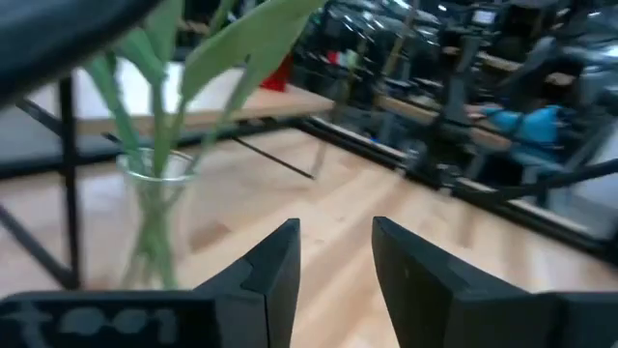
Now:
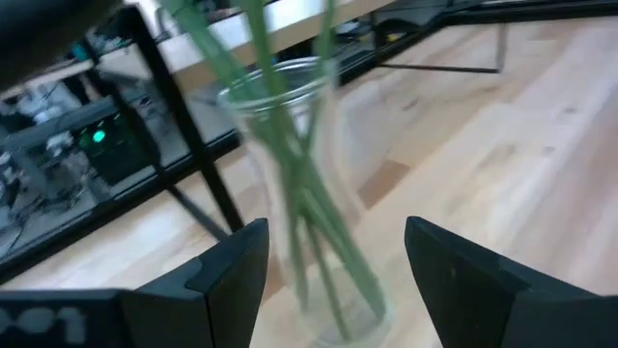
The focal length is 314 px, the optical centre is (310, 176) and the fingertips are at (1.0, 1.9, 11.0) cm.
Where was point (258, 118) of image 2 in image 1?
[145, 187]
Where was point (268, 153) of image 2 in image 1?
[142, 206]
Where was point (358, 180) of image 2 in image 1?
[190, 229]
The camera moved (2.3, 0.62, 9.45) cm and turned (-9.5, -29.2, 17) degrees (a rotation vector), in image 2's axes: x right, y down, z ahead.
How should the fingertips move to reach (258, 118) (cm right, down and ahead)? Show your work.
Match in image 1: (145, 187)
Lens distortion: small
With the camera's turn undone = (145, 187) rotated by (9.5, 29.2, -17) degrees = (318, 156)
Parallax in x = 318 − 258 = 60 px
Pixels from centre = 318 − 310 = 8 px
Depth = (focal length × move right − pixels from centre × move ahead) / parallax = (314 × 2.3 − 8 × 9.45) / 60 = (722.2 − 75.6) / 60 = 646.6 / 60 = 10.8 cm
Right of the camera = (x − centre x) × depth / focal length = (258 − 310) × 10.8 / 314 = -1.8 cm
Down from the camera = (y − centre y) × depth / focal length = (118 − 176) × 10.8 / 314 = -2.0 cm
Offset = (right, down, depth) − fingertips = (-1.8, -2.0, 10.8) − (1.0, 1.9, 11.0) = (-2.8, -3.9, -0.2) cm
Would closing now pinch that exact spot? no
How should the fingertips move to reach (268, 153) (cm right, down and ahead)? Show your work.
Match in image 1: (142, 206)
Lens distortion: small
With the camera's turn undone = (142, 206) rotated by (9.5, 29.2, -17) degrees = (321, 173)
Parallax in x = 321 − 268 = 53 px
Pixels from centre = 321 − 310 = 11 px
Depth = (focal length × move right − pixels from centre × move ahead) / parallax = (314 × 2.3 − 11 × 9.45) / 53 = (722.2 − 103.95) / 53 = 618.25 / 53 = 11.7 cm
Right of the camera = (x − centre x) × depth / focal length = (268 − 310) × 11.7 / 314 = -1.6 cm
Down from the camera = (y − centre y) × depth / focal length = (153 − 176) × 11.7 / 314 = -0.9 cm
Offset = (right, down, depth) − fingertips = (-1.6, -0.9, 11.7) − (1.0, 1.9, 11.0) = (-2.6, -2.8, 0.7) cm
Would closing now pinch that exact spot? no
